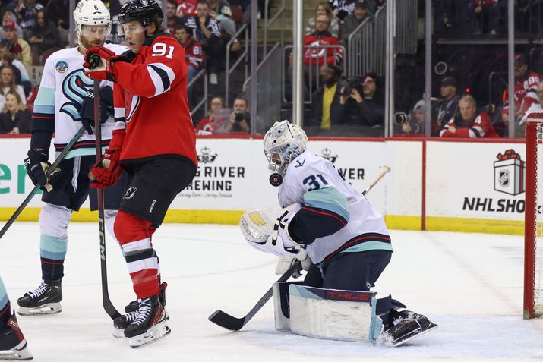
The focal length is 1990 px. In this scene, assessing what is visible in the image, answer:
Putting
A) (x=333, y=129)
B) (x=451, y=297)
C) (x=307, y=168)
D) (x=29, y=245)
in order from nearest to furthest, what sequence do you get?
(x=307, y=168), (x=451, y=297), (x=29, y=245), (x=333, y=129)

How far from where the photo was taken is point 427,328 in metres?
6.75

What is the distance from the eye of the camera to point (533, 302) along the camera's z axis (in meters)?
7.90

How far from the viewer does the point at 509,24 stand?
1534cm

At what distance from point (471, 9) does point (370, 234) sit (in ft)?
30.8

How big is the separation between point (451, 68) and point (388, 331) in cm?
915

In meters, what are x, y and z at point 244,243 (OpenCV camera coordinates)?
(-0.18, 0.43, 13.48)

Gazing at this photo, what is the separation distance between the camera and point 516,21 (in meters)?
15.4

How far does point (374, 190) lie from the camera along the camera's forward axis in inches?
610

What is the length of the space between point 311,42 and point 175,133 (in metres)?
9.96

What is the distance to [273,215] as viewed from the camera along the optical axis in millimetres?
6660

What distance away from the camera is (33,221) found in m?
16.5

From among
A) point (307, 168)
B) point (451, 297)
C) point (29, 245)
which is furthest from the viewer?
point (29, 245)

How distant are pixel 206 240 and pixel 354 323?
23.5 ft

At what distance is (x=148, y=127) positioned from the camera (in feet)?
22.7

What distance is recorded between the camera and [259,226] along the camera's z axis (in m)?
6.66

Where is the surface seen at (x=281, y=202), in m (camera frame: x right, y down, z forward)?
(0.03, 0.07, 6.98)

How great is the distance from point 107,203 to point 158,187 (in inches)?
41.4

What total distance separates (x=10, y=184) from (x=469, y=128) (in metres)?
3.87

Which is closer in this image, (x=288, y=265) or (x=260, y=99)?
(x=288, y=265)

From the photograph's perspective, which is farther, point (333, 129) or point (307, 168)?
point (333, 129)

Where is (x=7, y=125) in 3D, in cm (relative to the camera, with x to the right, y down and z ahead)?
(-223, -47, 1678)

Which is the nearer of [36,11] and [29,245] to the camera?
[29,245]
